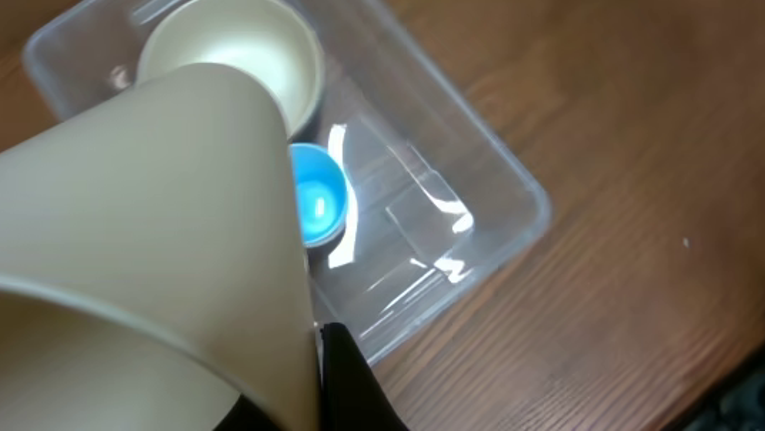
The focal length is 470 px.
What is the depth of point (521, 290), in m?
0.467
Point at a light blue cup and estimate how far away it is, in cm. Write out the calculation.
Position in the image: (320, 179)
Edge pixels: (315, 145), (327, 241)
Size in the image = sqrt((327 - 315)**2 + (241 - 145)**2) = 97 px
Actual size ~ 7.3 cm
Distance = focal length * actual size / size in the image = 470 * 7.3 / 97 = 35.4 cm
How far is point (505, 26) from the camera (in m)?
0.525
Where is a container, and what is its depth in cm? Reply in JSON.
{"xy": [447, 204], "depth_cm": 48.6}
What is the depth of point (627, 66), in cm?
50.8
